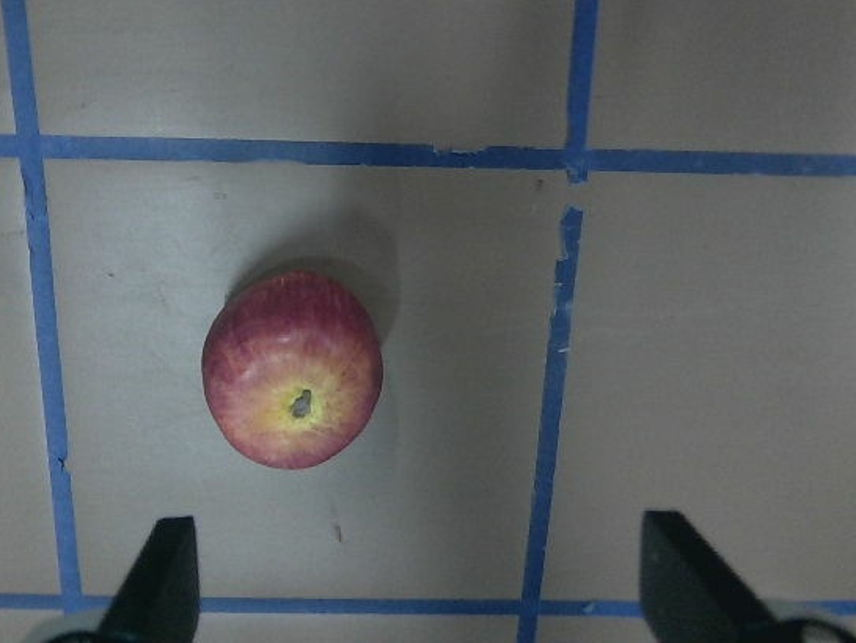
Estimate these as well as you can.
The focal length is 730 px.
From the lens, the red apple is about 0.278m away.
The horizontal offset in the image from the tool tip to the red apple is 0.038m to the left.
